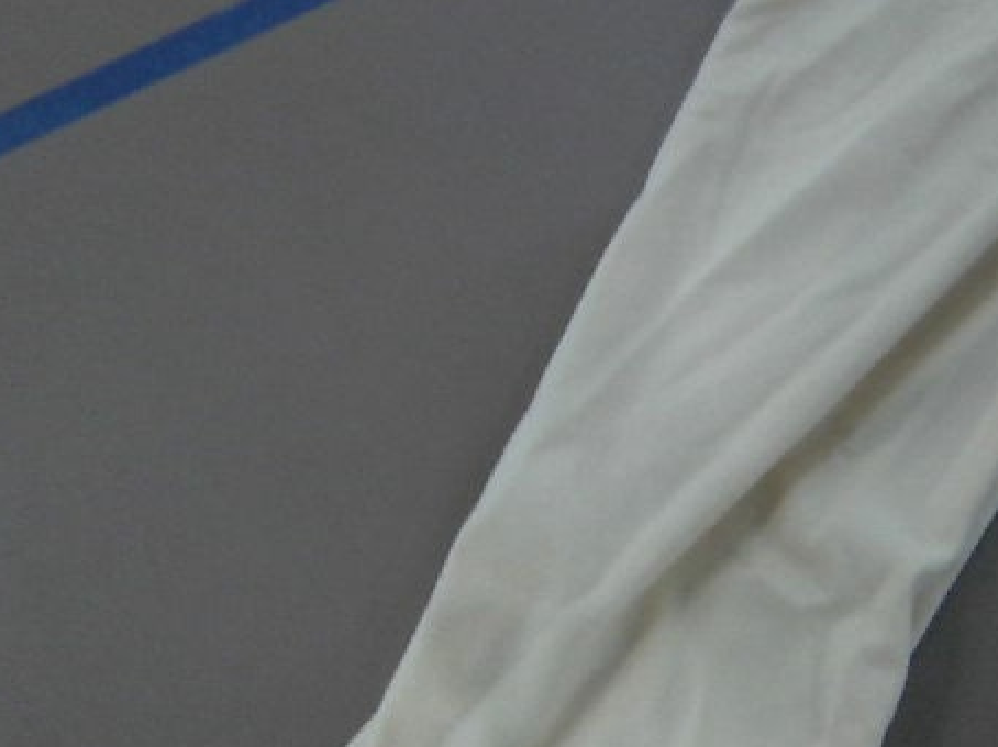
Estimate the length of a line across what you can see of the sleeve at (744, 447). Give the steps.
Actual size ~ 8.8 cm
Endpoints: (560, 345), (958, 566)
Size in pixels = sqrt((958 - 560)**2 + (566 - 345)**2) = 455 px
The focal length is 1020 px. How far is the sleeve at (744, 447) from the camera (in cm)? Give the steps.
Depth = focal length * actual size / size in pixels = 1020 * 8.8 / 455 = 19.7 cm
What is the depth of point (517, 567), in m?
0.192
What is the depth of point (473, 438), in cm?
20.5
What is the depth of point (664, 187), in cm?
21.3
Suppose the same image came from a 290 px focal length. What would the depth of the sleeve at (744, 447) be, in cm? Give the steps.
Depth = focal length * actual size / size in pixels = 290 * 8.8 / 455 = 5.6 cm
